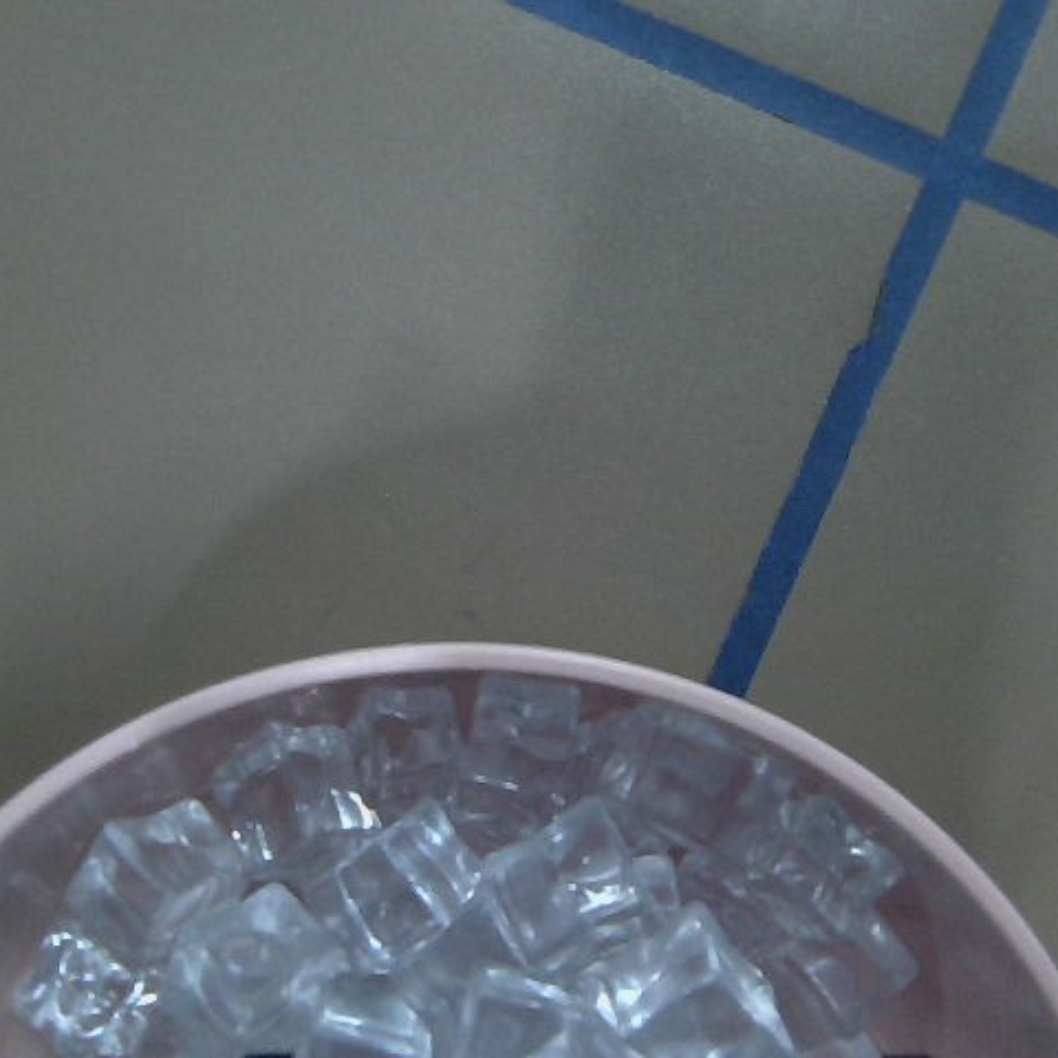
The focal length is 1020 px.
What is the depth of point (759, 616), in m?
0.240
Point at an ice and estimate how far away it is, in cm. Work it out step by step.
Position in the image: (155, 869)
Edge pixels: (109, 826), (185, 919)
Apparent size = sqrt((185 - 109)^2 + (919 - 826)^2) = 120 px
Actual size: about 2.3 cm
Distance from the camera = focal length * actual size / apparent size = 1020 * 2.3 / 120 = 19.6 cm
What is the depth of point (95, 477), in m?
0.239
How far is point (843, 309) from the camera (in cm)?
23.6
